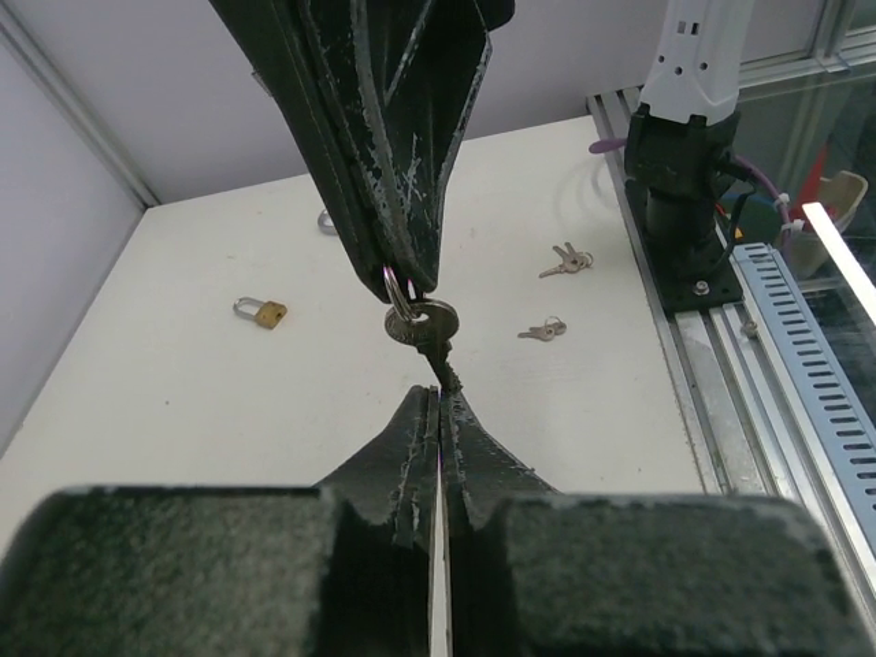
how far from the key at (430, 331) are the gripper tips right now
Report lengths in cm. ~4.0 centimeters
